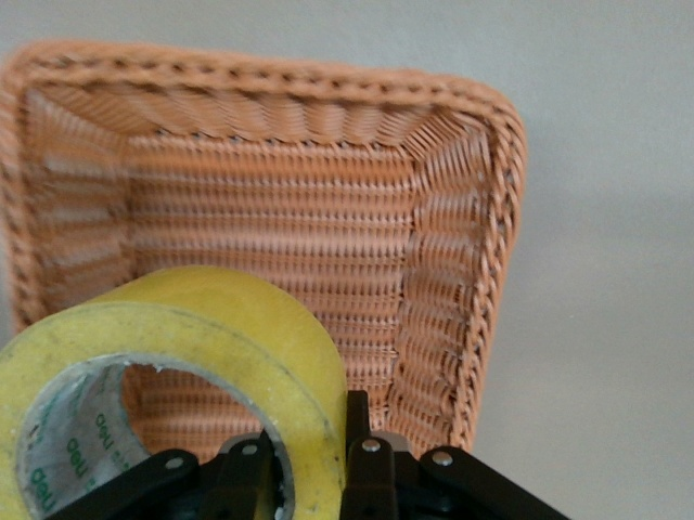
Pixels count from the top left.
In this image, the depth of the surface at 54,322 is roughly 11 cm.
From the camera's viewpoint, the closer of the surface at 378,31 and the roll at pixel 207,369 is the roll at pixel 207,369.
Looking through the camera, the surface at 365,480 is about 10 cm away.
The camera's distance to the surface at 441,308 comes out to 25 cm.
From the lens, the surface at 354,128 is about 23 cm away.
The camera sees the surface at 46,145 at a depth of 20 cm.
